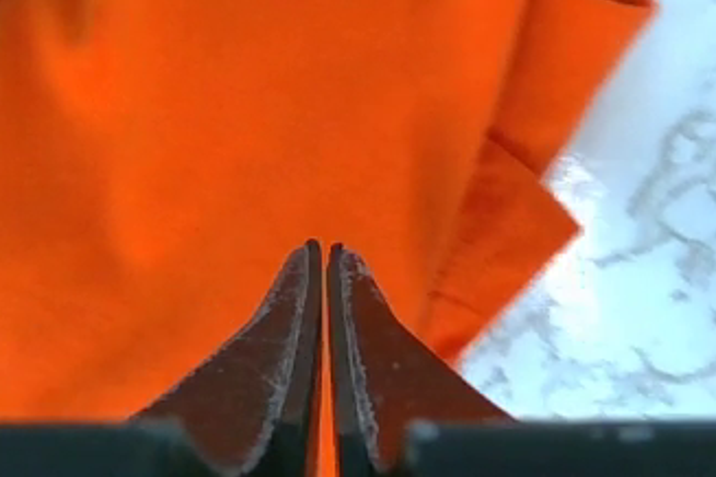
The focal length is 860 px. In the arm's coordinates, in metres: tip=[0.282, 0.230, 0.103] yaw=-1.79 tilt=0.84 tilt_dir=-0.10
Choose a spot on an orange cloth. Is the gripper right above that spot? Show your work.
Orange cloth: at (336, 22)
Spot straight below the gripper: (357, 233)
Offset right in the picture ≈ -0.004 m
Offset up in the picture ≈ 0.049 m
Picture right, in the arm's axes = (cos(yaw), sin(yaw)) = (cos(-1.79), sin(-1.79)) = (-0.217, -0.976)
Picture up, in the arm's axes = (-sin(yaw), cos(yaw)) = (0.976, -0.217)
Move = offset right * picture right + offset up * picture up = -0.004 * (-0.217, -0.976) + 0.049 * (0.976, -0.217) = (0.049, -0.007) m
Target = tip + move = (0.282, 0.230) + (0.049, -0.007) = (0.331, 0.223) m
Distance to move = sqrt(0.049^2 + (-0.007)^2) = 0.049 m
Lined up (within 0.02 m)? 0.049 >= 0.02, so no
